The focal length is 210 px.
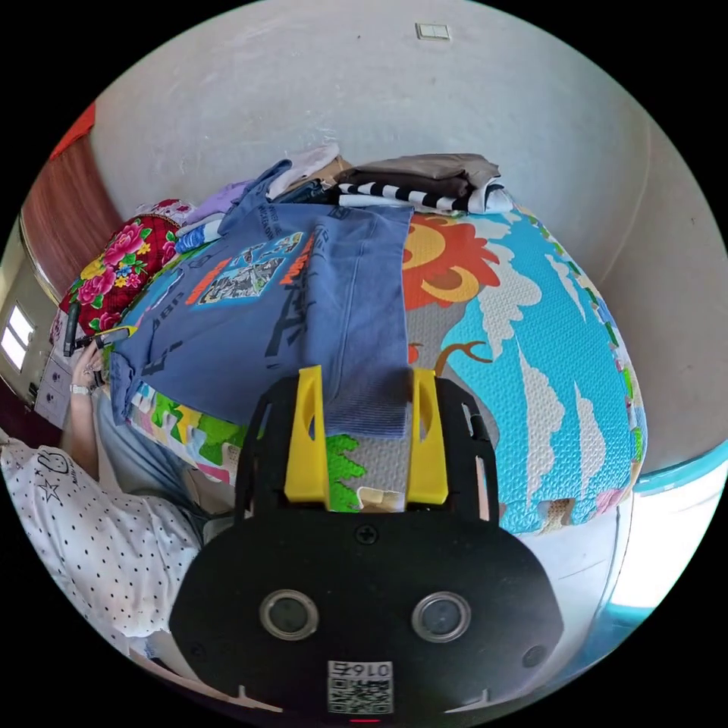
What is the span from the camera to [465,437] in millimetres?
75

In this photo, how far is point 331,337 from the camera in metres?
0.207

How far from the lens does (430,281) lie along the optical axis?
0.825ft

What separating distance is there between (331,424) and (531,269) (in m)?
0.347

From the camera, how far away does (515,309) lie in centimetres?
21.0

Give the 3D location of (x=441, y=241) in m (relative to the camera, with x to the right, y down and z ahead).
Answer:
(0.129, -0.216, 0.304)

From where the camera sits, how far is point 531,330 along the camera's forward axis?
7.56 inches

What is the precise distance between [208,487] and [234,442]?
819 millimetres

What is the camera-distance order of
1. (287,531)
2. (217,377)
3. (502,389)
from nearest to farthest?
(287,531) < (502,389) < (217,377)

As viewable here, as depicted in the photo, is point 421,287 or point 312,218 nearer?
point 421,287

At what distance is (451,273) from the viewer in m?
0.255

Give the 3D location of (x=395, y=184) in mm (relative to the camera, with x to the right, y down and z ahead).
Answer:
(69, -409, 361)

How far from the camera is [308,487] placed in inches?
2.40

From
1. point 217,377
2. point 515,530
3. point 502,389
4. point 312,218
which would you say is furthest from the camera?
point 312,218

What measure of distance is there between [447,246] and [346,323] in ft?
0.747

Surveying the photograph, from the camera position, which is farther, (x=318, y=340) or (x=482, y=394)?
(x=318, y=340)

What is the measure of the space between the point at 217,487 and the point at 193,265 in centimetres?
81.3

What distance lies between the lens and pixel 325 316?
0.706 feet

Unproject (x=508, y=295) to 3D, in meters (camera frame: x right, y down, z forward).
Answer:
(0.180, -0.095, 0.222)

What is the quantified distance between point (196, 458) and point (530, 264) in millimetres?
545

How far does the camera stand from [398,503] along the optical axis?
14.7cm

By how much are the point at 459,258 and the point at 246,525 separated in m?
0.351

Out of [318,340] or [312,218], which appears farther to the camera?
[312,218]
